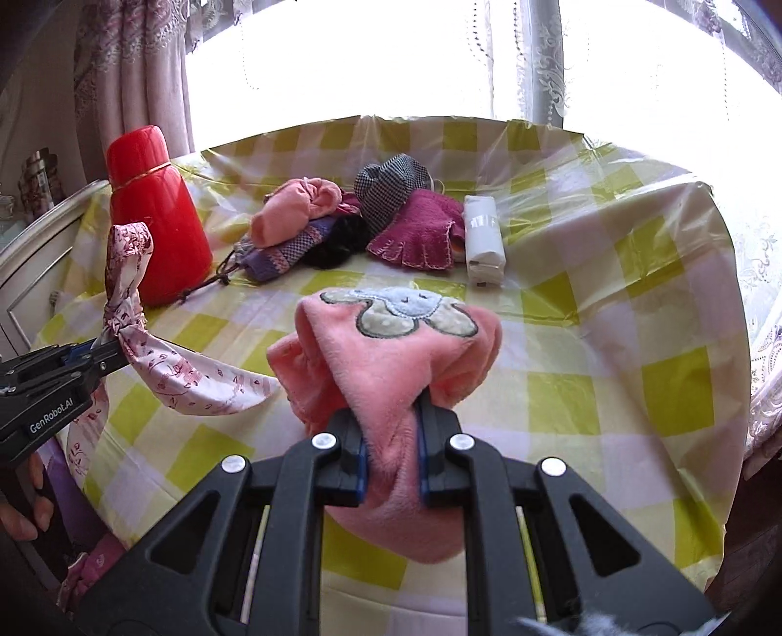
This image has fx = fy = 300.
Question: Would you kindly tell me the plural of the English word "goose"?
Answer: Geese

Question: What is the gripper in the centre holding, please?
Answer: A pink plush cloth item

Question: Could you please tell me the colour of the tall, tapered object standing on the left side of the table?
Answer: The tall, tapered object is red.

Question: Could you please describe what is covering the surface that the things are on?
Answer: A yellow-green and white checked tablecloth

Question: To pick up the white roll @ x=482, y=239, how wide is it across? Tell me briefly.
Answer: Probably around 41 mm.

